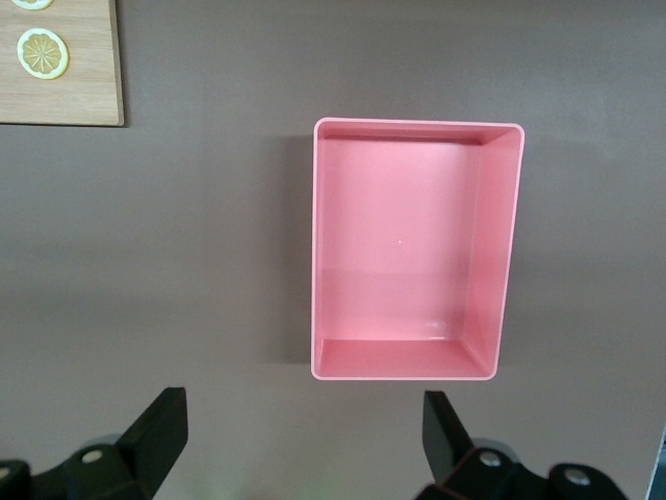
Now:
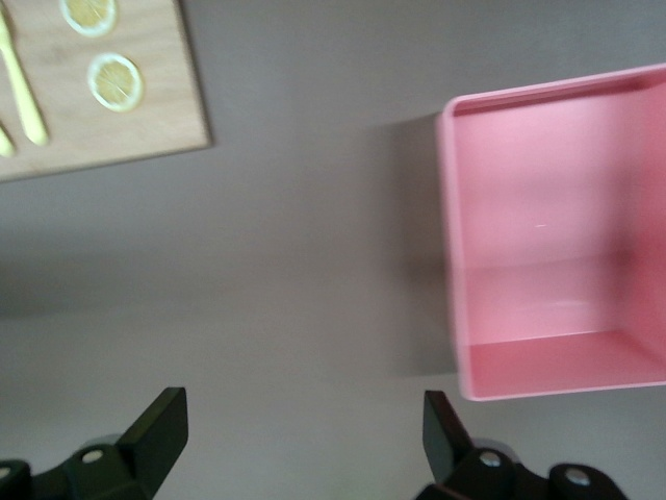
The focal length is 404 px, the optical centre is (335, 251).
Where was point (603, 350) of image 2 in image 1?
[436, 352]
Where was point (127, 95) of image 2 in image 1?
[52, 66]
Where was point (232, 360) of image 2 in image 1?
[113, 327]
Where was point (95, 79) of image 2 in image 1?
[23, 47]
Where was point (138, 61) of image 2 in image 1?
[68, 40]
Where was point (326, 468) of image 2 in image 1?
[189, 445]
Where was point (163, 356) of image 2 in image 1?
[45, 316]
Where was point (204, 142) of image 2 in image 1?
[118, 121]
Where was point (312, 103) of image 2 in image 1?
[219, 106]
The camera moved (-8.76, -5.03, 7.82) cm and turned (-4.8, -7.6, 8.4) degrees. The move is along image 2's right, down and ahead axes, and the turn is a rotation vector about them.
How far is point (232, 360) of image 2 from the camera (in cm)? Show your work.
In image 1: (113, 327)
Lens distortion: small
With the camera's turn undone = (113, 327) rotated by (4.8, 7.6, -8.4) degrees = (191, 315)
Disparity in y = 315 - 360 = -45 px
Pixels from centre = 315 - 251 = 64 px
Depth = (focal length × move down - pixels from centre × move ahead) / disparity = (404 × (-5.03) - 64 × 7.82) / (-45) = (-2032.12 - 500.48) / (-45) = -2532.6 / (-45) = 56.3 cm
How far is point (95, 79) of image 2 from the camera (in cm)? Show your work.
In image 1: (23, 47)
Lens distortion: small
With the camera's turn undone = (23, 47) rotated by (4.8, 7.6, -8.4) degrees = (64, 67)
Disparity in x = 64 - 95 = -31 px
Pixels from centre = 64 - 335 = -271 px
Depth = (focal length × move right - pixels from centre × move ahead) / disparity = (404 × (-8.76) - (-271) × 7.82) / (-31) = (-3539.04 - (-2119.22)) / (-31) = -1419.82 / (-31) = 45.8 cm
